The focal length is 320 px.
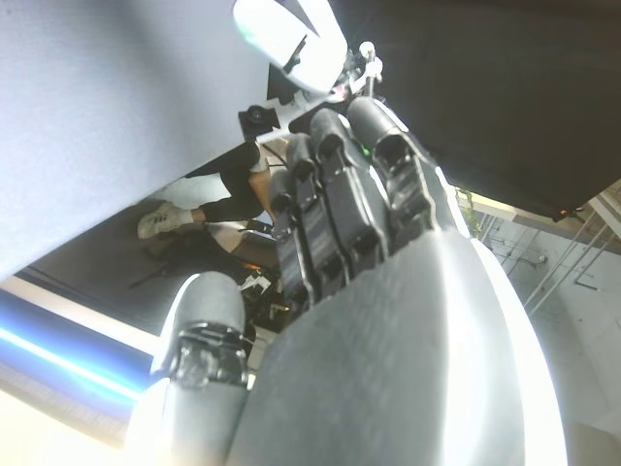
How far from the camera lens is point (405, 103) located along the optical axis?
840 mm

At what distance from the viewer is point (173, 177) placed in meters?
0.46

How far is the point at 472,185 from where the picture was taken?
38.74 inches

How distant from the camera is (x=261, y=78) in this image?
2.011 ft
